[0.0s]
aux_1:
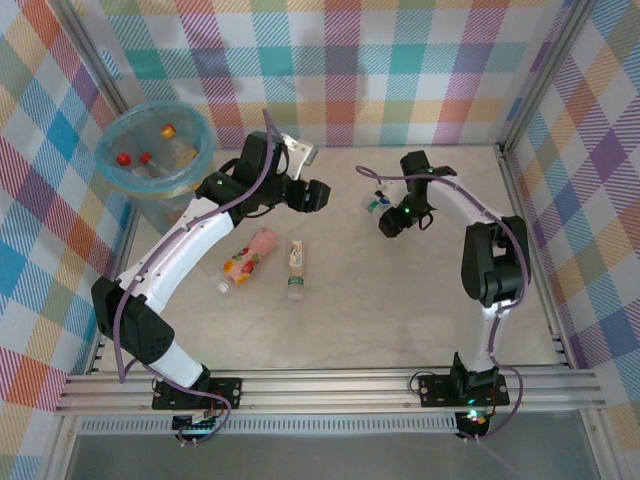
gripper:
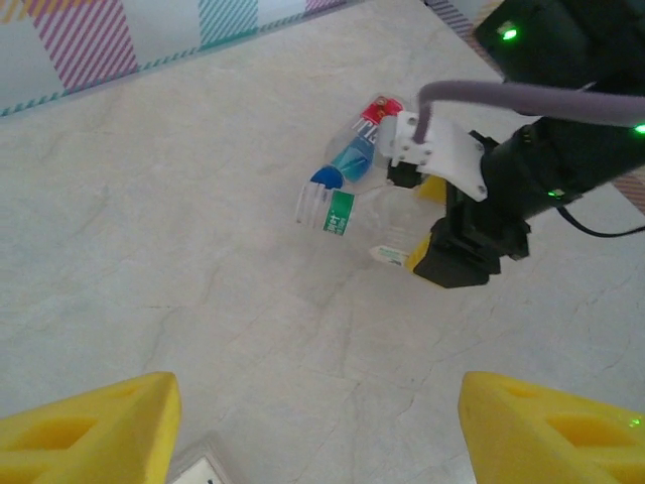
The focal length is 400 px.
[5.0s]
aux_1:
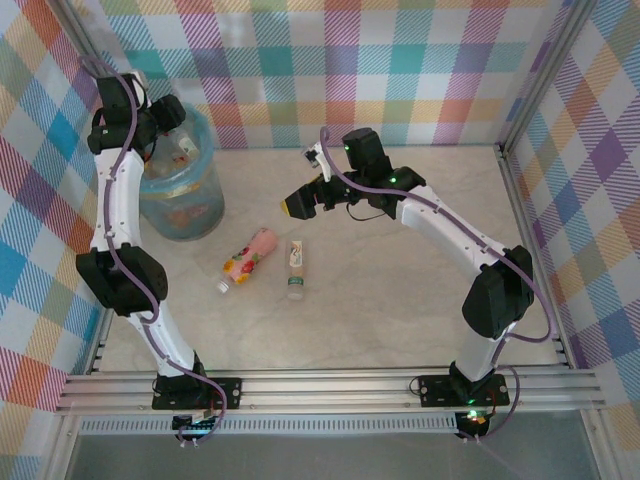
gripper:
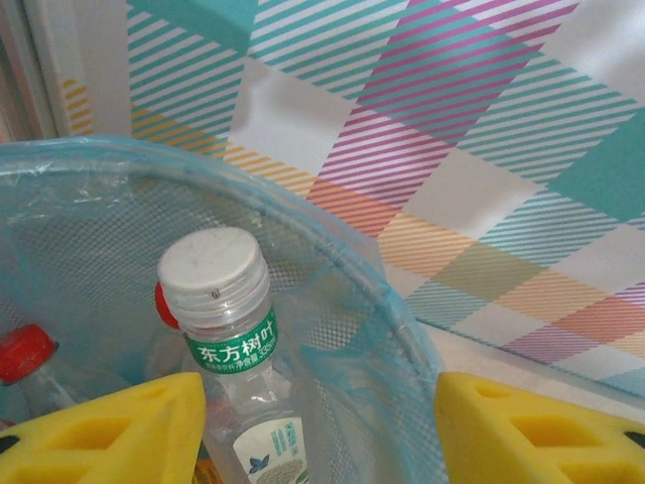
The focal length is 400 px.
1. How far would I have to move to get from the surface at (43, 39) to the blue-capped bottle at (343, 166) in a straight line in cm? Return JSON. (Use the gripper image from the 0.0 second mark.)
{"estimate_cm": 32.9}
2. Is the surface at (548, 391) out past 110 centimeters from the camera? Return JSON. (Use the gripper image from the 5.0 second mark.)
{"estimate": false}
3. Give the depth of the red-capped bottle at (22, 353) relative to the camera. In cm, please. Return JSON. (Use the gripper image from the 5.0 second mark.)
{"estimate_cm": 20.9}
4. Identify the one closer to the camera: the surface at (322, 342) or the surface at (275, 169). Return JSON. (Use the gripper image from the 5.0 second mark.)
{"estimate": "surface at (322, 342)"}
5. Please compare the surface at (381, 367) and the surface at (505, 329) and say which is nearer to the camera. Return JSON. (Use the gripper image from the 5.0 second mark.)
{"estimate": "surface at (381, 367)"}
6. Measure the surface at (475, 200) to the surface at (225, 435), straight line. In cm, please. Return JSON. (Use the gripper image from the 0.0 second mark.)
{"estimate_cm": 27.1}
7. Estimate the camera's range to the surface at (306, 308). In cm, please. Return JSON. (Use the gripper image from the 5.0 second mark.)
{"estimate_cm": 21.0}
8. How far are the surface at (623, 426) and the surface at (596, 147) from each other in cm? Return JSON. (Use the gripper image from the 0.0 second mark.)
{"estimate_cm": 20.7}
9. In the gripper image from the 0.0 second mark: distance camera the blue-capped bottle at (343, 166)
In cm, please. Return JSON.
{"estimate_cm": 43.8}
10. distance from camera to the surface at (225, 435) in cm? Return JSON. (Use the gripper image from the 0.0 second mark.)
{"estimate_cm": 32.9}
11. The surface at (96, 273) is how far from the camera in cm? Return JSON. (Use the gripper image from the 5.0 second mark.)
{"estimate_cm": 20.4}
